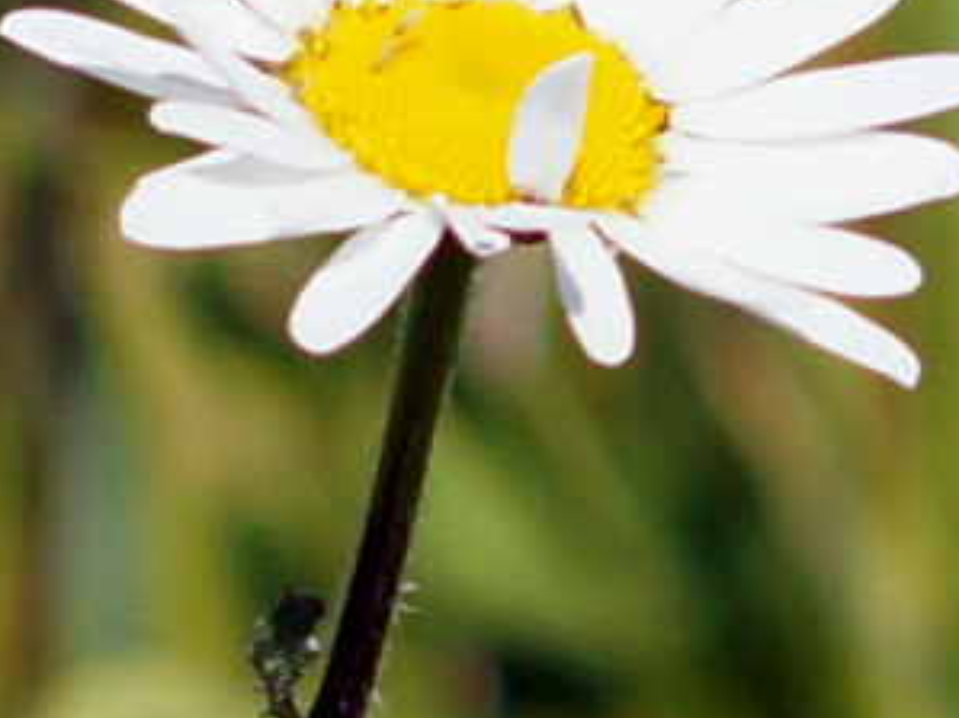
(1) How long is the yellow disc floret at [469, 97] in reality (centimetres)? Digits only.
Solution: 1.5
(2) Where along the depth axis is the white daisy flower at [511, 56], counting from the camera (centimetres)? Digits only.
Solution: 20.5
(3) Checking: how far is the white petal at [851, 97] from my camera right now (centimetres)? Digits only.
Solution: 20.6
